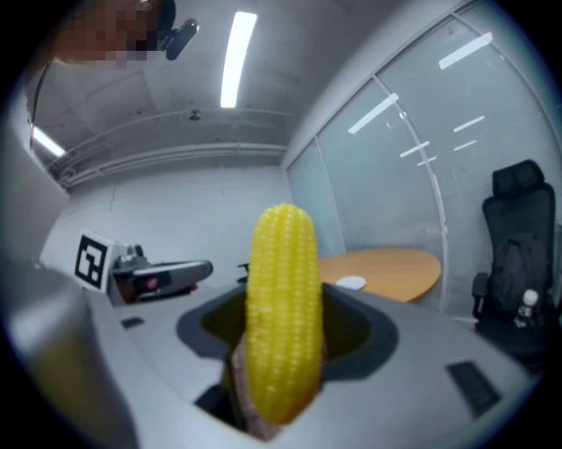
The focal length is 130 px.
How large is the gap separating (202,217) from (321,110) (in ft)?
8.758

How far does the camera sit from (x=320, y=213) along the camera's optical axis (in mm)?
1964

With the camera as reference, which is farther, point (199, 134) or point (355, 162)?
point (199, 134)

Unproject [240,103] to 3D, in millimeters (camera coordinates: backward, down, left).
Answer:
(-2008, -2298, 843)

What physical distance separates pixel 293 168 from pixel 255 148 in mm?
838

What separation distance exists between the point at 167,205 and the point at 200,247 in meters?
1.064

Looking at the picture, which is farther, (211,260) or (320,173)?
(211,260)

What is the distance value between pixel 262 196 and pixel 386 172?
2.222 metres

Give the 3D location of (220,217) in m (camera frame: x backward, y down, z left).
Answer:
(-2.394, -0.067, 1.197)

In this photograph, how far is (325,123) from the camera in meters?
1.498

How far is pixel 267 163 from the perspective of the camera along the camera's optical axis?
289.9cm

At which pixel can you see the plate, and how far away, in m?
(351,282), 0.624 m

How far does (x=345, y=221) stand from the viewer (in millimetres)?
1548

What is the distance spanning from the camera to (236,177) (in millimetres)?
2609

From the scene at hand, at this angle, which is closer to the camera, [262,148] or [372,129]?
[372,129]

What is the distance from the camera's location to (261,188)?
108.28 inches

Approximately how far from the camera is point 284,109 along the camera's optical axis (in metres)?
2.354

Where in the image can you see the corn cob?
(283, 317)

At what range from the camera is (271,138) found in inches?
111.51
